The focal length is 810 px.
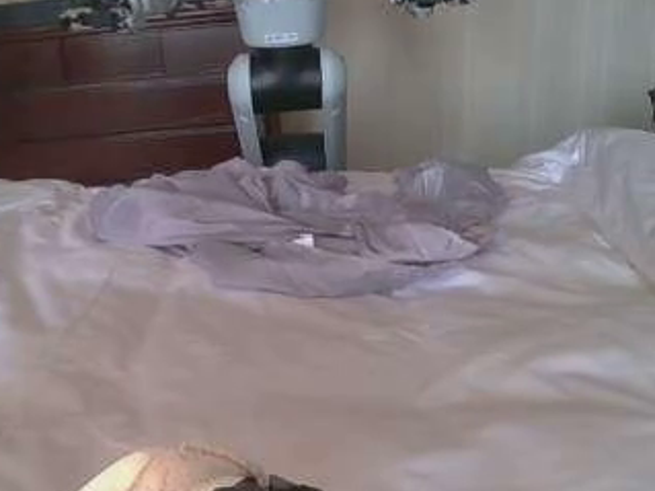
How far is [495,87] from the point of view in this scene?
343.1 centimetres

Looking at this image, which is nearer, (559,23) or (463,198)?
(463,198)

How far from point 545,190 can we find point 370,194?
396mm

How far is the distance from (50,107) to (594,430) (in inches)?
105.09

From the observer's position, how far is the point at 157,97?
293.3 cm

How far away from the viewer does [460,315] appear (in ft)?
2.858

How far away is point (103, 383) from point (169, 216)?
1.390ft

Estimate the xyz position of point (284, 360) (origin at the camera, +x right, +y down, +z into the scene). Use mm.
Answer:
(-43, 112, 778)

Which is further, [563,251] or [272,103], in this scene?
[272,103]

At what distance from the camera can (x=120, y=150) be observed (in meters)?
2.976

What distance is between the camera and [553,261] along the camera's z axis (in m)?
1.002

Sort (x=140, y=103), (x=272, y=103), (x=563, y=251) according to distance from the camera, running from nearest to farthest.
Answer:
(x=563, y=251), (x=272, y=103), (x=140, y=103)

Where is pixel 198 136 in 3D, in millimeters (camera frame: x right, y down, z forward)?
(-482, -400, 2986)

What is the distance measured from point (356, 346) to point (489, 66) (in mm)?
2789

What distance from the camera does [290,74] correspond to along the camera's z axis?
73.58 inches

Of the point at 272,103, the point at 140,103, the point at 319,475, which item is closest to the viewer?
the point at 319,475

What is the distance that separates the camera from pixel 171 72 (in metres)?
2.913

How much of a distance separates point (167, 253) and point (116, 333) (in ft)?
0.880

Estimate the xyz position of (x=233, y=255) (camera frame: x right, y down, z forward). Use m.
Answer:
(-0.119, 0.013, 1.005)

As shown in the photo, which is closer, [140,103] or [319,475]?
[319,475]

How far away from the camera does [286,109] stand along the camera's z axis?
193.1 cm

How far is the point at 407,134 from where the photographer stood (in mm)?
3482

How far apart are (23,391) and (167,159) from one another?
2354 mm
